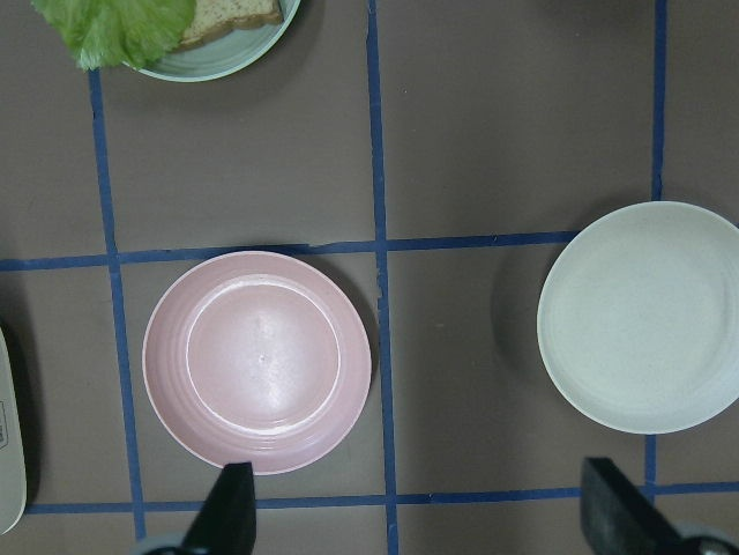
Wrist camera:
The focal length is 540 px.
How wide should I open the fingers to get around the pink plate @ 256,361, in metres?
0.204 metres

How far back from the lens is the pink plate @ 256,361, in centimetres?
49.6 centimetres

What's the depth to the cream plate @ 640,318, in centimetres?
47.6 centimetres

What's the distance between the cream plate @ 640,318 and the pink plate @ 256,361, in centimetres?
34.8 centimetres

